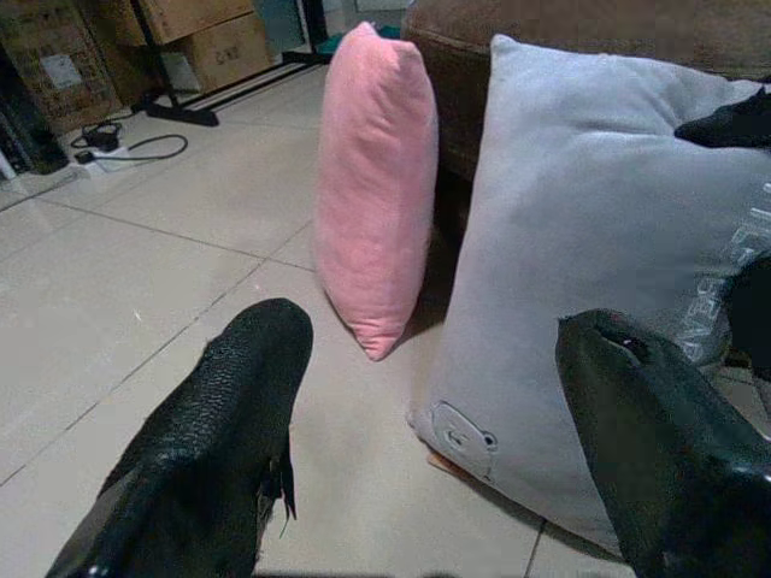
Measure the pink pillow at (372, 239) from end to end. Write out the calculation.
Real size ≈ 37.7 cm
Opposite edges: (365, 350), (386, 40)
Size in the image = √((386 − 365)² + (350 − 40)²) = 311 px
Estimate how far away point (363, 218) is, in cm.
58.8
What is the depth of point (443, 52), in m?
0.521
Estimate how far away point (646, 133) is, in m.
0.327
